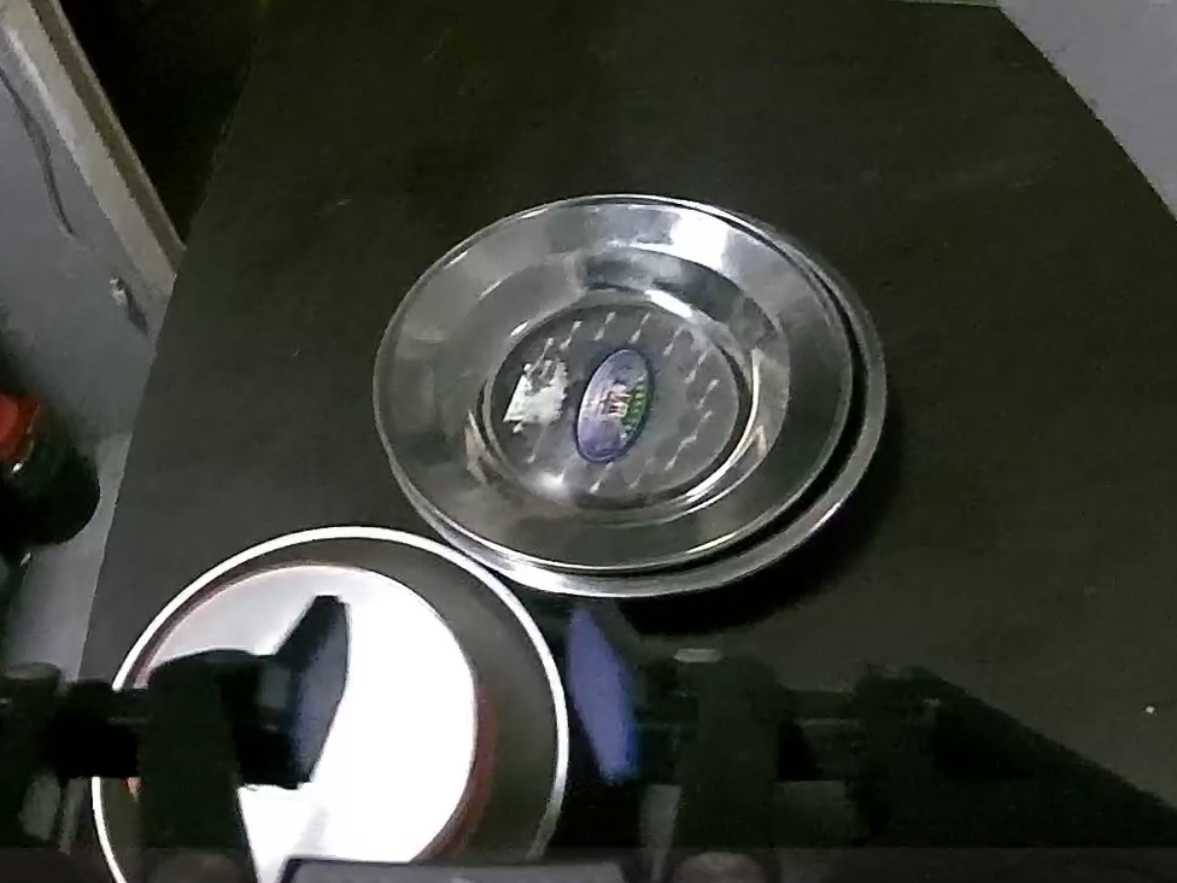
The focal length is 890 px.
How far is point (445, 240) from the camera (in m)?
0.391
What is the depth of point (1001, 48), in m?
0.409
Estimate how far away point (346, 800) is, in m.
0.189
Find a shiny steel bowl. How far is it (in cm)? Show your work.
Pixel: (612, 384)
Opposite edges: (375, 384), (855, 384)
Size in pixels = 855 - 375 = 480 px
Physical size ~ 15.9 cm
Depth = focal length * physical size / size in pixels = 890 * 15.9 / 480 = 29.5 cm
